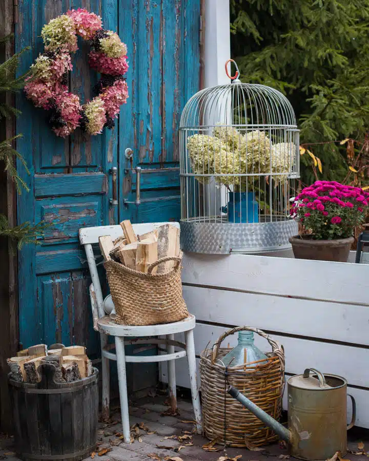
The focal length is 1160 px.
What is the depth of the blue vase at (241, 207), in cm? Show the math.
Endpoints: (227, 207), (258, 208)
Real size ≈ 18.7 cm
Apparent size = √((258 − 227)² + (208 − 207)²) = 31 px
Depth = focal length × real size ÷ apparent size = 1160 × 18.7 ÷ 31 = 699.7 cm
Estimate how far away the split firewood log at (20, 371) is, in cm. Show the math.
Endpoints: (7, 359), (33, 359)
Real size ≈ 12.6 cm
Apparent size = 33 − 7 = 26 px
Depth = focal length × real size ÷ apparent size = 1160 × 12.6 ÷ 26 = 562.2 cm
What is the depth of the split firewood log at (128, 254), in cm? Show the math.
Endpoints: (136, 241), (134, 269)
Real size ≈ 14.3 cm
Apparent size = √((136 − 134)² + (269 − 241)²) = 28 px
Depth = focal length × real size ÷ apparent size = 1160 × 14.3 ÷ 28 = 592.4 cm
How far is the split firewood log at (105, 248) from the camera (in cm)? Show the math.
Endpoints: (104, 235), (109, 260)
Real size ≈ 13.3 cm
Apparent size = √((109 − 104)² + (260 − 235)²) = 25 px
Depth = focal length × real size ÷ apparent size = 1160 × 13.3 ÷ 25 = 617.1 cm
